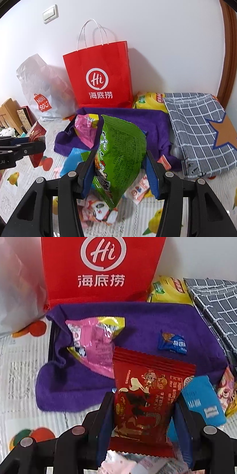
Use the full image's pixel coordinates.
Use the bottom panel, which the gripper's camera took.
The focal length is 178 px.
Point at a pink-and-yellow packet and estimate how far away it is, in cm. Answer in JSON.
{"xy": [92, 342], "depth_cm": 26.5}
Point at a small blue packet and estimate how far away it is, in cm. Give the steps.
Pixel: (173, 344)
Edges: (159, 340), (186, 345)
Apparent span = √((186 − 159)² + (345 − 340)²) = 27 px
True span ≈ 5.8 cm
Distance from the camera = focal length × true span / apparent span = 178 × 5.8 / 27 = 38.2 cm
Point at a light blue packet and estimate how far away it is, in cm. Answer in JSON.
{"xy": [201, 402], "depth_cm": 23.6}
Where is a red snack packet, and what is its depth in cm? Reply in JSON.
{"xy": [150, 399], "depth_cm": 10.2}
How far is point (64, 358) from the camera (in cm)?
28.2
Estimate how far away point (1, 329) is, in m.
0.27
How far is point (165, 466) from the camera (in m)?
0.19
